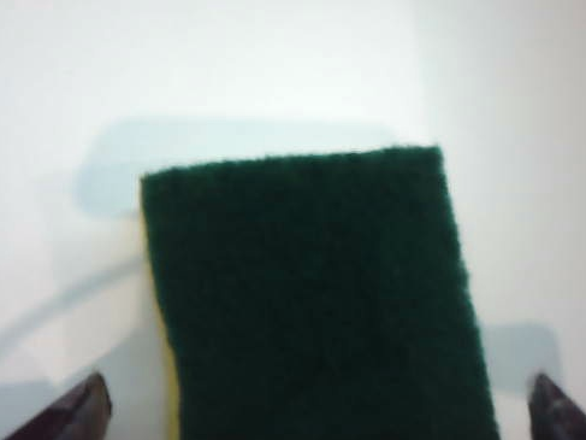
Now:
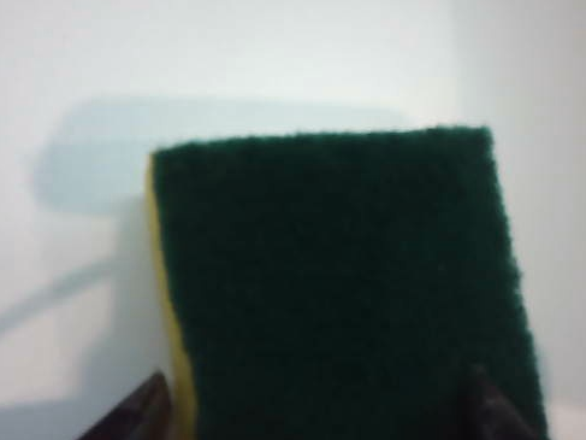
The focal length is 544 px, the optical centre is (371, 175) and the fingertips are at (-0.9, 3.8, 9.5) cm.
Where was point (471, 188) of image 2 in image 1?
[422, 200]
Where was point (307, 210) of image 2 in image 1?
[279, 222]
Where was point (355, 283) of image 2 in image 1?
[320, 283]
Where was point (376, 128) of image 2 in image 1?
[337, 149]
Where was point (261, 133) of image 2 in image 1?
[234, 157]
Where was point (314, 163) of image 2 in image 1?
[283, 182]
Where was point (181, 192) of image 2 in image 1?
[165, 211]
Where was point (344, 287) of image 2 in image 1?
[311, 287]
